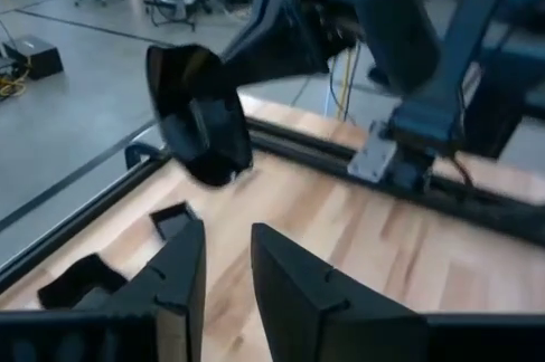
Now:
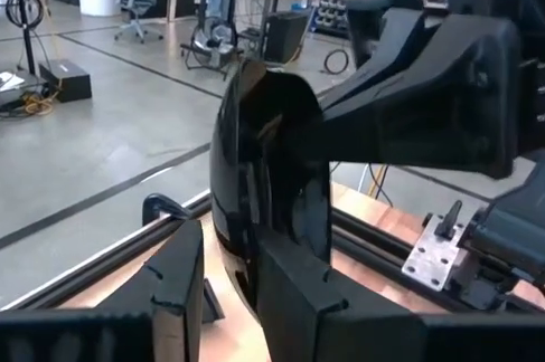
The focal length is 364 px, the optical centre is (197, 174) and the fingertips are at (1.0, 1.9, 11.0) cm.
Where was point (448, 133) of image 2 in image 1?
[296, 55]
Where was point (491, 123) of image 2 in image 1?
[306, 45]
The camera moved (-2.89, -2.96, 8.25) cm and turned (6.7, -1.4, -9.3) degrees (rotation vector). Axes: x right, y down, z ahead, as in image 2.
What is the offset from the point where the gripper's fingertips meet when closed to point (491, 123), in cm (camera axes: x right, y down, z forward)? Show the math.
Match in image 1: (306, 45)
Lens distortion: small
With the camera's turn undone = (306, 45) rotated by (-6.7, 1.4, 9.3) degrees = (328, 109)
Disparity in x = 328 - 491 = -163 px
Pixels from centre = 328 - 197 = 131 px
Depth = (focal length * move right - pixels from centre * move ahead) / disparity = (364 * (-2.89) - 131 * 8.25) / (-163) = (-1051.96 - 1080.75) / (-163) = -2132.71 / (-163) = 13.1 cm
Right of the camera = (x - centre x) * depth / focal length = (491 - 197) * 13.1 / 364 = 10.6 cm
Down from the camera = (y - centre y) * depth / focal length = (123 - 174) * 13.1 / 364 = -1.8 cm
Offset = (right, down, depth) - fingertips = (10.6, -1.8, 13.1) - (1.0, 1.9, 11.0) = (9.6, -3.7, 2.1) cm
Would the fingertips close on that exact spot? no
